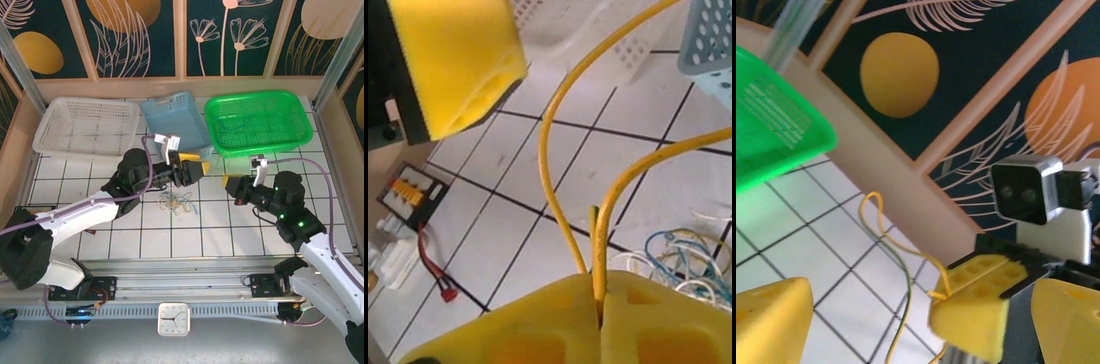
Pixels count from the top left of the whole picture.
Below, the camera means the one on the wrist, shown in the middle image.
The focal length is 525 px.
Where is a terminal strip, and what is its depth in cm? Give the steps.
Position in the image: (416, 209)
Edges: (397, 218), (427, 173)
Span in the image = sqrt((427 - 397)^2 + (218 - 173)^2) = 54 px
True span ≈ 6.7 cm
Distance = focal length * true span / span in the image = 525 * 6.7 / 54 = 65.1 cm
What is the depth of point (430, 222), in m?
0.638
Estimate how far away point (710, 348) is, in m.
0.069
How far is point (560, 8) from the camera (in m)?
0.747
